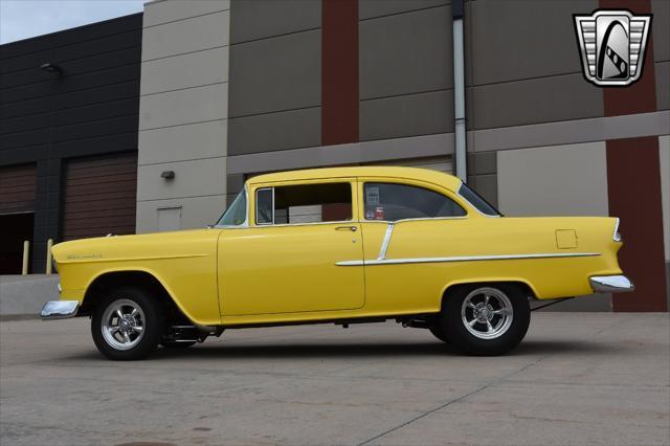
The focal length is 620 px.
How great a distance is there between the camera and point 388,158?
1505 cm

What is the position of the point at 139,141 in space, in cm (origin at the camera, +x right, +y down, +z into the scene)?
(-575, -239, 1820)

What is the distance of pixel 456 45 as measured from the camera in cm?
1432

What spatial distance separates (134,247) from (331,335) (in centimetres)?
346

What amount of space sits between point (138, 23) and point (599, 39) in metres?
13.1

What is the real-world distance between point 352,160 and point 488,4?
484 cm

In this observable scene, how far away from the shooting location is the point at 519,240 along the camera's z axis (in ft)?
18.5

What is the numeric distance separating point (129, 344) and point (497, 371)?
3.44m

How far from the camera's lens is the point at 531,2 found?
14.0m

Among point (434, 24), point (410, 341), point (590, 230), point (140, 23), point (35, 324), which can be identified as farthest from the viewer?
point (140, 23)

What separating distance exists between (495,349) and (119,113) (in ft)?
52.9

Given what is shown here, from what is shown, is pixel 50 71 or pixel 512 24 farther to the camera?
pixel 50 71

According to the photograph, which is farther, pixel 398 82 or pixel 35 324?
pixel 398 82

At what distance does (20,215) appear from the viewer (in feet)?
74.4

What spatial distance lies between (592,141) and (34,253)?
16.7 metres

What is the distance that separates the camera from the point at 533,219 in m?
5.74

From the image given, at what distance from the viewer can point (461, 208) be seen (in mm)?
5887

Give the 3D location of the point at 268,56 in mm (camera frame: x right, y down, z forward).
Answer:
(-1774, -4456, 16500)

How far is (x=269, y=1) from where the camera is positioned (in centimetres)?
1669

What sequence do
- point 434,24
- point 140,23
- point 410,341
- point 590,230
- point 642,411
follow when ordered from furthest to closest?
1. point 140,23
2. point 434,24
3. point 410,341
4. point 590,230
5. point 642,411

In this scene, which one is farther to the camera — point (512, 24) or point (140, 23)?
point (140, 23)

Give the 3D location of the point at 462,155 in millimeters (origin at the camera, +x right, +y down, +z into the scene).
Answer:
(2899, -1539, 14094)

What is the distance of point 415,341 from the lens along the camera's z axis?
7.17 metres
